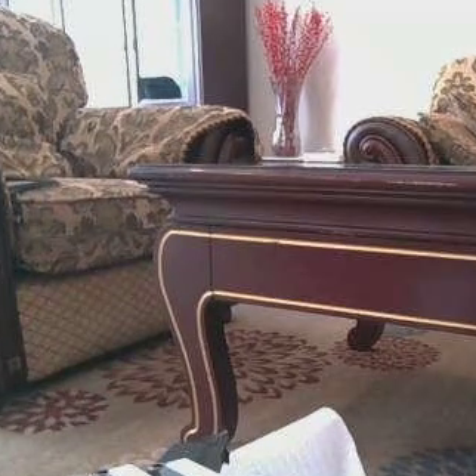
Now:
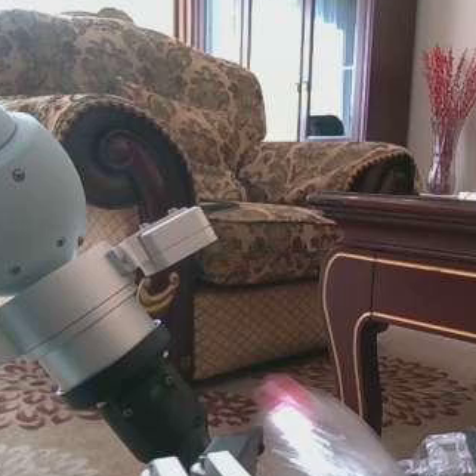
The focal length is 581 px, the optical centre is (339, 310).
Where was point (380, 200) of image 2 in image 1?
[210, 171]
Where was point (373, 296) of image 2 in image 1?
[212, 274]
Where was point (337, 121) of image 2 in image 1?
[172, 83]
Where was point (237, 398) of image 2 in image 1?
[81, 395]
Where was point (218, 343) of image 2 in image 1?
[52, 338]
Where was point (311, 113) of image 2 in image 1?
[141, 74]
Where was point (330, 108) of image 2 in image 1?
[162, 69]
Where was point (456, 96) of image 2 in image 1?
[293, 55]
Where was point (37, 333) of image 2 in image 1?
out of view
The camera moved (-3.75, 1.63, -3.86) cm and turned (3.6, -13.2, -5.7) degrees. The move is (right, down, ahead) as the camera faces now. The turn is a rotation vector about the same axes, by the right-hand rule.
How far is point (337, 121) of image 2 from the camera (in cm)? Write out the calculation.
In image 1: (172, 83)
Lens distortion: small
With the camera's turn undone = (172, 83) rotated by (-3.6, 13.2, 5.7) degrees = (332, 123)
Parallax in x = 332 − 337 = -5 px, too small to triangulate
Estimated depth ≈ 324.7 cm
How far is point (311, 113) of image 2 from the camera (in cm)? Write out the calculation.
In image 1: (141, 74)
Lens distortion: small
With the camera's turn undone = (141, 74) rotated by (-3.6, 13.2, 5.7) degrees = (305, 114)
Parallax in x = 305 − 311 = -6 px, too small to triangulate
Estimated depth ≈ 333.4 cm
